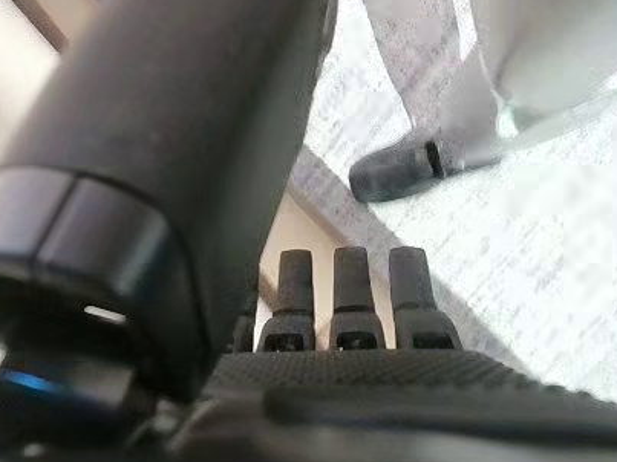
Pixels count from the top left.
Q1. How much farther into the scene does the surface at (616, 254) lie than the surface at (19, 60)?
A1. 31.4cm.

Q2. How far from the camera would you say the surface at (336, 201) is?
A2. 71.0cm.

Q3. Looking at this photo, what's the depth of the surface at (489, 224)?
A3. 67.3cm.

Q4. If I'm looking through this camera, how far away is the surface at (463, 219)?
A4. 67.8cm.

